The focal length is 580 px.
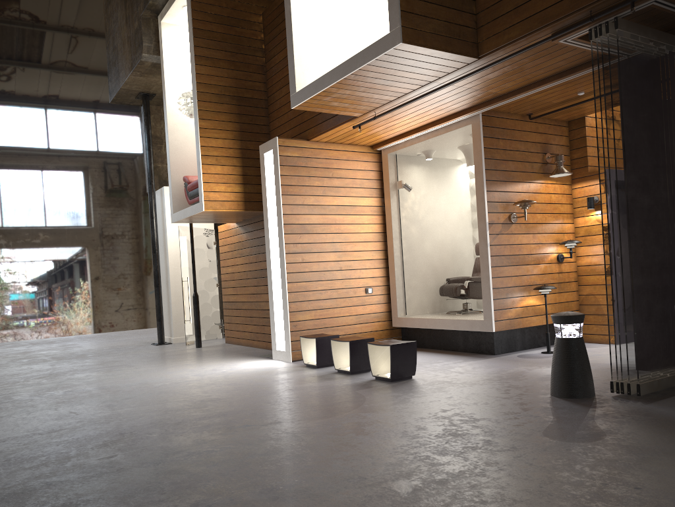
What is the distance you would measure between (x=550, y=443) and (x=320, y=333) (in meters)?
4.41

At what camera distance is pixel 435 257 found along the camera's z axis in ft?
30.2

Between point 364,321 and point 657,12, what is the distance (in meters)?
5.27

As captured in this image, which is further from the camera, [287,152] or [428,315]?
[428,315]

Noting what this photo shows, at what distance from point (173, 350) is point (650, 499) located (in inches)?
354

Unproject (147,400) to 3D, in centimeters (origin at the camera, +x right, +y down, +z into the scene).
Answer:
(-190, 118, 585)

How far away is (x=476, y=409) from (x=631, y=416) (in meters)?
1.09

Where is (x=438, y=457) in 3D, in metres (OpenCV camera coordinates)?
(0.59, 1.03, 3.44)

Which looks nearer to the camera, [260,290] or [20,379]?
[20,379]

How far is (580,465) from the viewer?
124 inches

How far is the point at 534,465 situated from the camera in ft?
10.5

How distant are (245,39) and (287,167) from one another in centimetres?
250

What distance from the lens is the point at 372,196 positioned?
28.9 ft

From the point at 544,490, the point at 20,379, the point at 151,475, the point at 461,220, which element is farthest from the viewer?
the point at 461,220

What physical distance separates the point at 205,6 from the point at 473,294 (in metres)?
5.82

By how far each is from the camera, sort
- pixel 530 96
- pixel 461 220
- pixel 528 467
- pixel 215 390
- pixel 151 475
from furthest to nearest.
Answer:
pixel 461 220 > pixel 530 96 > pixel 215 390 > pixel 151 475 > pixel 528 467

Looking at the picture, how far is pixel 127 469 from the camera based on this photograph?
3.59m

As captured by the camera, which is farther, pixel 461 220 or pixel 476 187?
pixel 461 220

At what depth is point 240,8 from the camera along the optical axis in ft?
29.6

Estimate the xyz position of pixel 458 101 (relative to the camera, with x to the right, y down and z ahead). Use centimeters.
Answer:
(141, -211, 681)

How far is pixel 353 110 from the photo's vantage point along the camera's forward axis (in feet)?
22.6

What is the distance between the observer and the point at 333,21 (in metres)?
6.84

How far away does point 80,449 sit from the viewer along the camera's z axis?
13.5 feet
